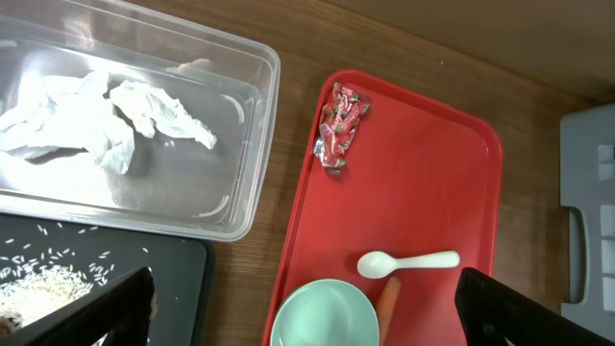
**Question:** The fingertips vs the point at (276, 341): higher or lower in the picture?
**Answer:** Higher.

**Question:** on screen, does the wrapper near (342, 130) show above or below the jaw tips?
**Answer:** Above.

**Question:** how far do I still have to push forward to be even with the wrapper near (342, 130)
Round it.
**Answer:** Around 32 cm.

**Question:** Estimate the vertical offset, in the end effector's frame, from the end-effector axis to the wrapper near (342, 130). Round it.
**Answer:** Down: 5 cm.

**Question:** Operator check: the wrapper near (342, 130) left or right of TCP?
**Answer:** Right.

